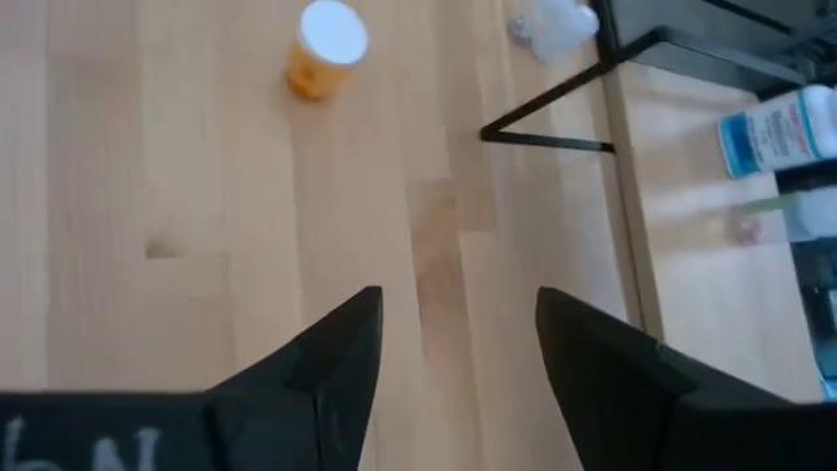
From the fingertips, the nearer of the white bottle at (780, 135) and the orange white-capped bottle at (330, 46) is the orange white-capped bottle.
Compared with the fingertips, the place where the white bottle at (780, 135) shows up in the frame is higher.
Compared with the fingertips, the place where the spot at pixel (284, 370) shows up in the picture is lower.
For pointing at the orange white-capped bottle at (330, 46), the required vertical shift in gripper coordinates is up.
